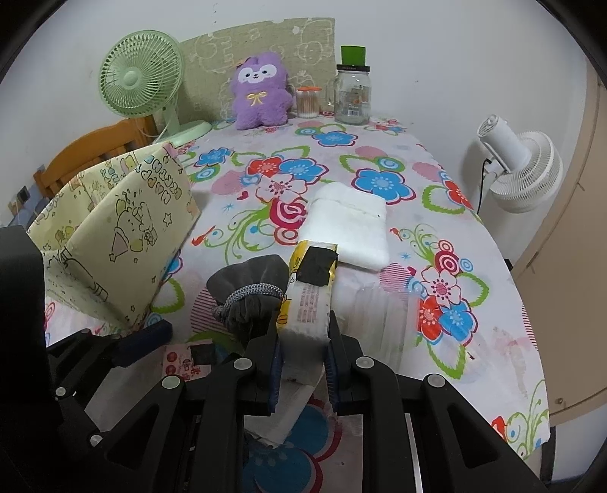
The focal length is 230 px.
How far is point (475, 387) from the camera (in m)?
0.11
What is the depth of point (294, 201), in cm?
25.6
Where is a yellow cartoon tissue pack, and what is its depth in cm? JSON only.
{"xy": [302, 324], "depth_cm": 9.3}
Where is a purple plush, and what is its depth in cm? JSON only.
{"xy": [262, 101], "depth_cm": 42.2}
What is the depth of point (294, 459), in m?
0.10
